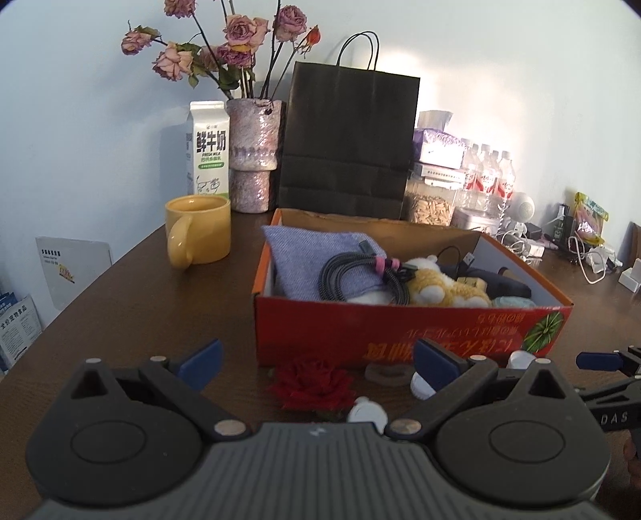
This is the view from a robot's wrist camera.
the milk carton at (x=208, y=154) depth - 501 mm
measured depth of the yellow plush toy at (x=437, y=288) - 274 mm
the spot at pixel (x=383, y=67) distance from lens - 561 mm
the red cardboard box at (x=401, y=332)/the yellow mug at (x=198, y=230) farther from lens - the yellow mug
